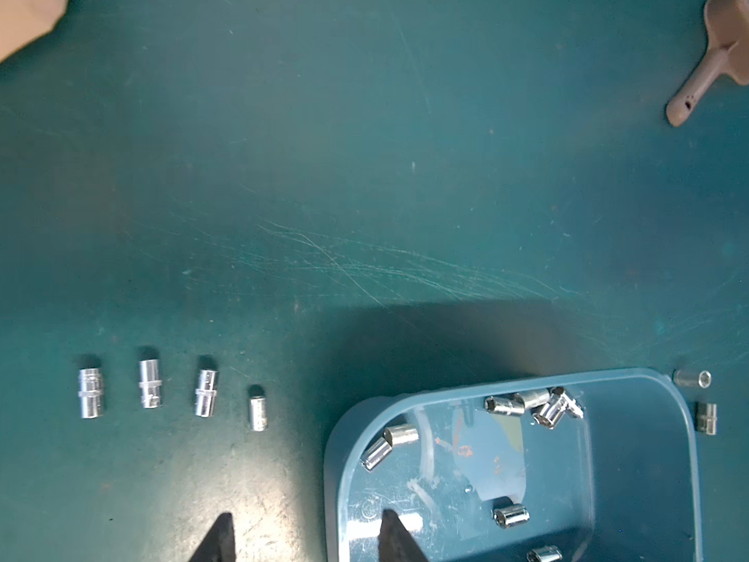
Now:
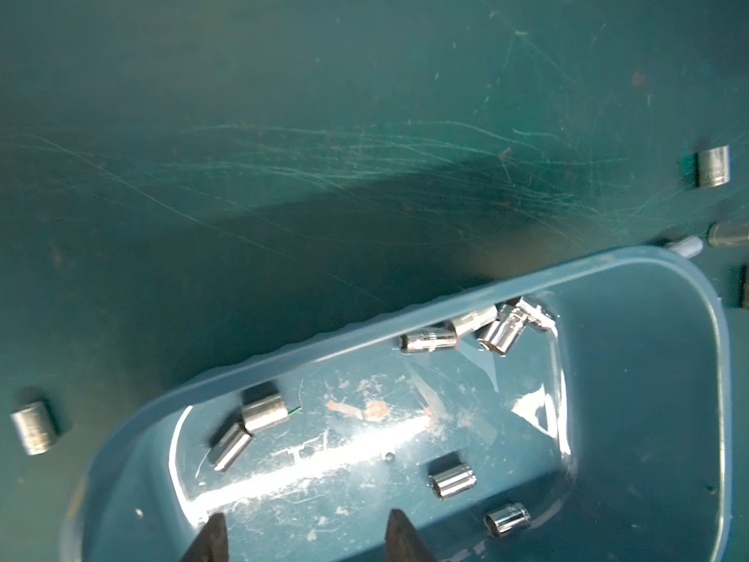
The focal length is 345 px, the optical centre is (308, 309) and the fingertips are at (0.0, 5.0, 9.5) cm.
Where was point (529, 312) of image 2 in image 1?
[568, 402]
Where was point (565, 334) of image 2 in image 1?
[588, 423]
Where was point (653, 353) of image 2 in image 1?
[649, 441]
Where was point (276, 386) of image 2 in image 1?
[408, 418]
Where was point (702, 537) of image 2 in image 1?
out of view
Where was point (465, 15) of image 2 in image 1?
[537, 219]
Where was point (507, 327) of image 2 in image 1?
[555, 408]
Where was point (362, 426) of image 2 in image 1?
[455, 461]
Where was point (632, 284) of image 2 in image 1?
[636, 393]
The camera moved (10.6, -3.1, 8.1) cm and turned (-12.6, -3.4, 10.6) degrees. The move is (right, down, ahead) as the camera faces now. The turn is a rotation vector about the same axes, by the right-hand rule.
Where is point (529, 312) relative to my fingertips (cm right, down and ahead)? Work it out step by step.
Match in image 1: (568, 402)
Lens distortion: small
With the camera's turn undone = (568, 402) rotated by (12.6, 3.4, -10.6) degrees = (602, 275)
Parallax in x = 602 - 529 = 73 px
Pixels from centre = 602 - 308 = 294 px
Depth = (focal length * move right - pixels from centre * move ahead) / parallax = (345 * 10.6 - 294 * 8.1) / 73 = (3657 - 2381.4) / 73 = 1275.6 / 73 = 17.5 cm
Right of the camera = (x - centre x) * depth / focal length = (529 - 308) * 17.5 / 345 = 11.2 cm
Down from the camera = (y - centre y) * depth / focal length = (312 - 309) * 17.5 / 345 = 0.2 cm
From the fingertips = (right, down, depth) - fingertips = (11.2, 0.2, 17.5) - (0.0, 5.0, 9.5) = (11.2, -4.8, 8.0) cm
Would the fingertips close on that exact spot? no
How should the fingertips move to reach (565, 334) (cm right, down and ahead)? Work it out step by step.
Match in image 1: (588, 423)
Lens distortion: small
With the camera's turn undone = (588, 423) rotated by (12.6, 3.4, -10.6) degrees = (624, 292)
Parallax in x = 624 - 565 = 59 px
Pixels from centre = 624 - 308 = 316 px
Depth = (focal length * move right - pixels from centre * move ahead) / parallax = (345 * 10.6 - 316 * 8.1) / 59 = (3657 - 2559.6) / 59 = 1097.4 / 59 = 18.6 cm
Right of the camera ~ 13.9 cm
Down from the camera ~ 1.2 cm
From the fingertips = (right, down, depth) - fingertips = (13.9, 1.2, 18.6) - (0.0, 5.0, 9.5) = (13.9, -3.8, 9.1) cm
Would the fingertips close on that exact spot? no
